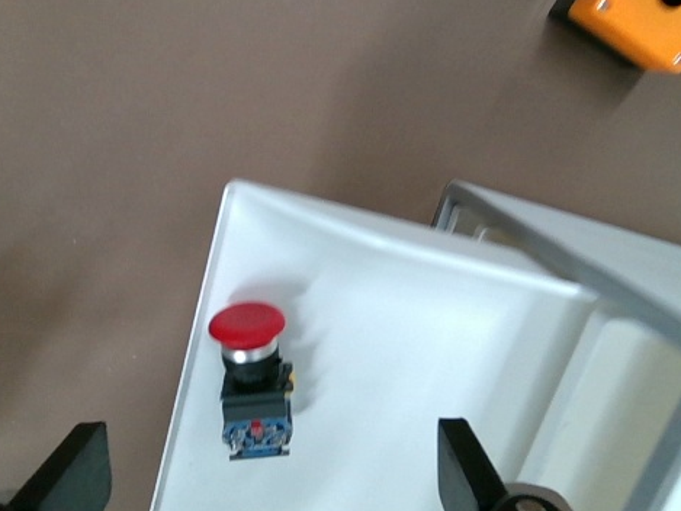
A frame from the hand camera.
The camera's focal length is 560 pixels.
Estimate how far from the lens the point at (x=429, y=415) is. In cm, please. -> 33.3 centimetres.
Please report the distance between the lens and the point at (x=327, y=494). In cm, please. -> 34.8 centimetres.
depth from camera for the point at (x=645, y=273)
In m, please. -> 0.265 metres.
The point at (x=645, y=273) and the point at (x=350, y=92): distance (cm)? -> 23.9 centimetres.
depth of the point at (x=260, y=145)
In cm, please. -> 42.3 centimetres.
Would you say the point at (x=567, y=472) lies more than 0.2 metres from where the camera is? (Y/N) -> Y.
